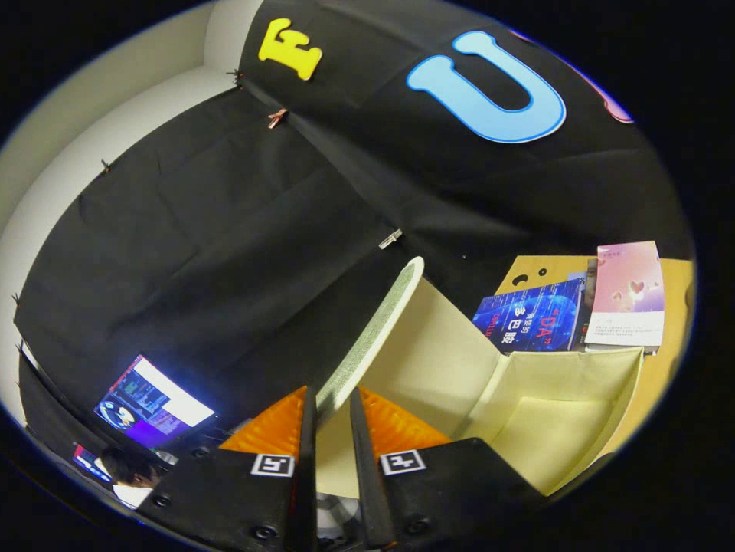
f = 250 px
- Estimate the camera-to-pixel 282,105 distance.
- 0.808 m
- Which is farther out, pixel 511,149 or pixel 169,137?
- pixel 169,137
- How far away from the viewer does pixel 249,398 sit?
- 0.755 m
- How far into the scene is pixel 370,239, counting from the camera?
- 0.953 m
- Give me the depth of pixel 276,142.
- 0.866 m
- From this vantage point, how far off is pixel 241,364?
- 0.760 m
